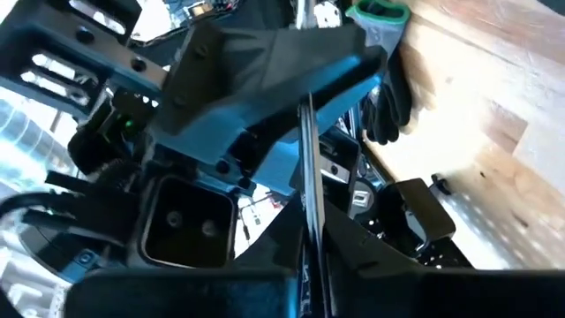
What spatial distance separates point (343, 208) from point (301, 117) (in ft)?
0.338

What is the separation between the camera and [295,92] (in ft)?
0.303

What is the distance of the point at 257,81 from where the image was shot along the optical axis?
97mm

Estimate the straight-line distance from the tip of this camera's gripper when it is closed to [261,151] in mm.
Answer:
36

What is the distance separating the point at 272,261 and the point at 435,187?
1.490ft

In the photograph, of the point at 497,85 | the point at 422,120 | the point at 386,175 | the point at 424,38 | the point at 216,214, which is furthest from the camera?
the point at 386,175

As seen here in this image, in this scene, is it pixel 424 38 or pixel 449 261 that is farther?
pixel 449 261

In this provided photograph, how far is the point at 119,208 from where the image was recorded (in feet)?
0.410

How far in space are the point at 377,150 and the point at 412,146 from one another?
0.165m

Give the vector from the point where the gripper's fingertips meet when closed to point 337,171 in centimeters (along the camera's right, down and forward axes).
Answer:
(2.3, -1.3, 6.9)

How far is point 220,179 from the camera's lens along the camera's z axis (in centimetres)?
14.2

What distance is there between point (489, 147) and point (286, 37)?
303 millimetres

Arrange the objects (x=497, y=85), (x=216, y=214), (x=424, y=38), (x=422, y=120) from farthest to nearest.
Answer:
(x=422, y=120) > (x=424, y=38) > (x=497, y=85) > (x=216, y=214)

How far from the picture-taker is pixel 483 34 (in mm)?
252

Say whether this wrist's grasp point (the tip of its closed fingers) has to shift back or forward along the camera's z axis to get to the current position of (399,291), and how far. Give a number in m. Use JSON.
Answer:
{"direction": "back", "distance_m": 0.068}

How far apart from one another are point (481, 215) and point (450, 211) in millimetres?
71

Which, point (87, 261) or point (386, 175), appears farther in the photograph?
point (386, 175)

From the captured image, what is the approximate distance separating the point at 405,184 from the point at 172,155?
325 millimetres

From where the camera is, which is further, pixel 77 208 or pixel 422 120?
pixel 422 120

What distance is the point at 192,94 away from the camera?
112 millimetres

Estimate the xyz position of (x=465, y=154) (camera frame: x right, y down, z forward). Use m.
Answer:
(0.220, -0.009, 0.344)

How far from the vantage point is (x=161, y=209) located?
0.428 feet

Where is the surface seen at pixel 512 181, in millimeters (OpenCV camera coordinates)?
(235, 21, 291)

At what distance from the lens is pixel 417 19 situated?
12.94 inches

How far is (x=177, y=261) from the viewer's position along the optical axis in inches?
5.00

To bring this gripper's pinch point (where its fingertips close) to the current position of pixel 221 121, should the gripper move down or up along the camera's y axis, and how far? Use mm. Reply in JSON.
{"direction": "up", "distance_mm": 34}

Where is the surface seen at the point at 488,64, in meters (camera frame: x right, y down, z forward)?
(0.188, -0.089, 0.260)
